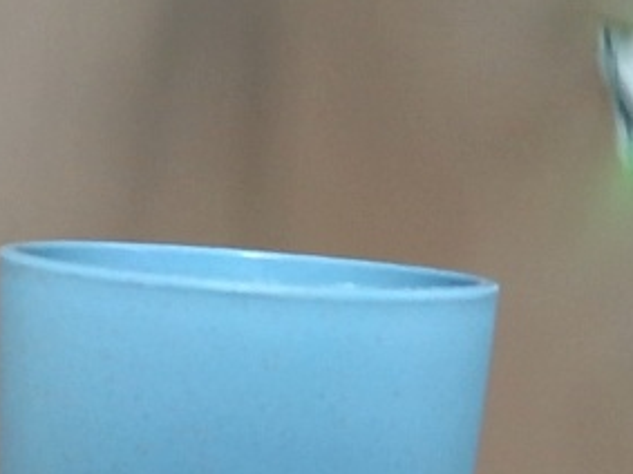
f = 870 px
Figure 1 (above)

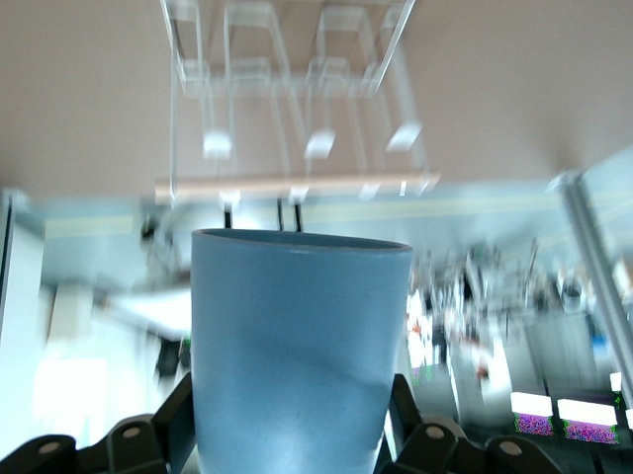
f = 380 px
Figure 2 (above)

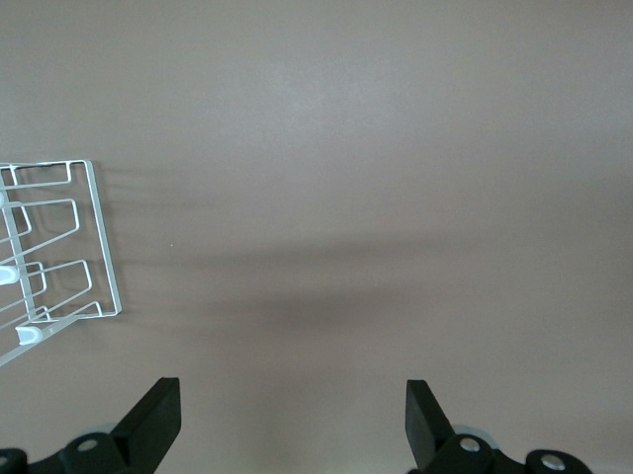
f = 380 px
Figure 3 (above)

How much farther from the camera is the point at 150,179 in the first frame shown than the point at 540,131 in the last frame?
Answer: 128 mm
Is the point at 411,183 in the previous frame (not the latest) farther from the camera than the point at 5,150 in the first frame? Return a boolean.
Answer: False
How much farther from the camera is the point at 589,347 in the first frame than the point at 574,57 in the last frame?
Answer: 240 mm
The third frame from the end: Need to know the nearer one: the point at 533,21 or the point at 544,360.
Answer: The point at 544,360
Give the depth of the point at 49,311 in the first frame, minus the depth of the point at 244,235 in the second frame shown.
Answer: -39 mm
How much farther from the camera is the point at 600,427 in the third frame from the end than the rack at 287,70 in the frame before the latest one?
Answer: 263 mm
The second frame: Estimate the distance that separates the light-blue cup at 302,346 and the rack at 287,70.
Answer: 392 mm
